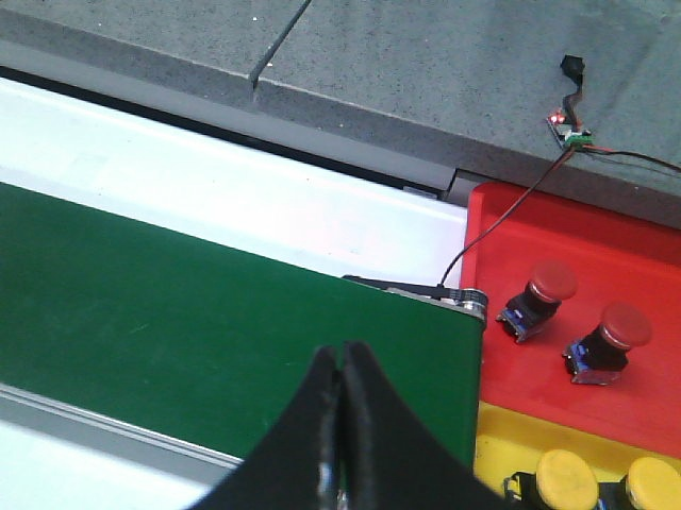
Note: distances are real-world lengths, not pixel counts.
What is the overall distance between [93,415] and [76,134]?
14.38 inches

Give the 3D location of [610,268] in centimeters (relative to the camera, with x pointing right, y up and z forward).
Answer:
(28.0, -2.6, 54.3)

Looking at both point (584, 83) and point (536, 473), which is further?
point (584, 83)

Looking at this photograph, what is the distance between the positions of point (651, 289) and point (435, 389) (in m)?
0.31

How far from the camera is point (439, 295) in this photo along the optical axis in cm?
40.9

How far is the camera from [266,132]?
576 mm

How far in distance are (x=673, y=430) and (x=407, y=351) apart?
247mm

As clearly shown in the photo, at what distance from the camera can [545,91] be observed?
574mm

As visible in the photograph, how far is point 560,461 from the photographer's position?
0.33 meters

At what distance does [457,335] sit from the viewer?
38.2 centimetres

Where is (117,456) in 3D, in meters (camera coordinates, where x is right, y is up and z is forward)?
(-0.152, -0.148, 0.365)

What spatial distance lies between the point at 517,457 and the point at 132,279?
0.32 meters

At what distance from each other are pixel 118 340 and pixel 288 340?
111 millimetres

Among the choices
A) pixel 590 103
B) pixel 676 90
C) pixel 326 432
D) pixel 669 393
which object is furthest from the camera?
pixel 676 90

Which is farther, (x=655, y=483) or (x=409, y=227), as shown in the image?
(x=409, y=227)

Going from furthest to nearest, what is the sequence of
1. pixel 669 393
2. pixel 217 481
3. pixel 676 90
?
pixel 676 90 > pixel 669 393 > pixel 217 481

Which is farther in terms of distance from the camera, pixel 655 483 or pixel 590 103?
pixel 590 103

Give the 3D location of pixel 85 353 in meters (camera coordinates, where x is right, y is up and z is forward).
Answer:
(-0.160, -0.070, 0.336)

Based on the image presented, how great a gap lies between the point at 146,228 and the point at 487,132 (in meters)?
0.33

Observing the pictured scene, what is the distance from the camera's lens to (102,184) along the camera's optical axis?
531 mm

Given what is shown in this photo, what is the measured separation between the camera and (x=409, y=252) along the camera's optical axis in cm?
52.5

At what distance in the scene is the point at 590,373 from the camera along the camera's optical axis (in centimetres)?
43.3

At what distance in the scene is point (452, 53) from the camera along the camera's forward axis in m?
0.60
